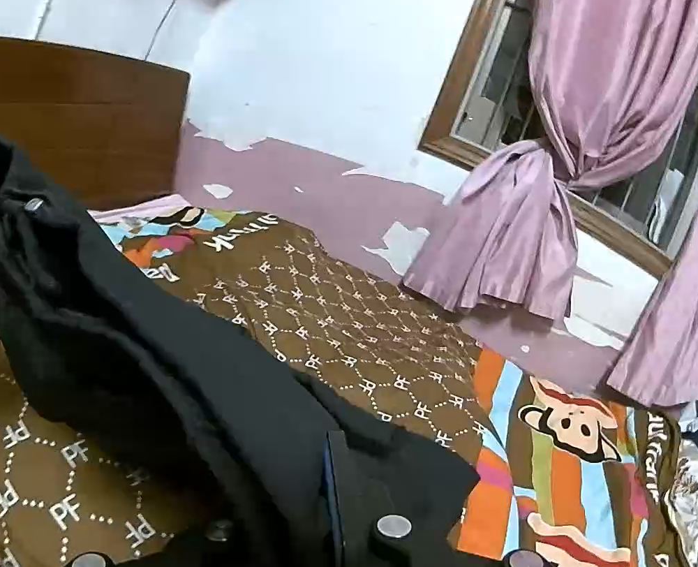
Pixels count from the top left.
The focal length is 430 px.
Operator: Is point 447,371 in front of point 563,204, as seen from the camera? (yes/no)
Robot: yes
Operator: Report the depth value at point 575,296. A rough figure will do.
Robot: approx. 119 centimeters
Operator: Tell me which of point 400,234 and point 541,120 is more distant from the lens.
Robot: point 400,234
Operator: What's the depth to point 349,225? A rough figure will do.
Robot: approx. 138 centimeters
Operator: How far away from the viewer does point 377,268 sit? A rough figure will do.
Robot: approx. 138 centimeters
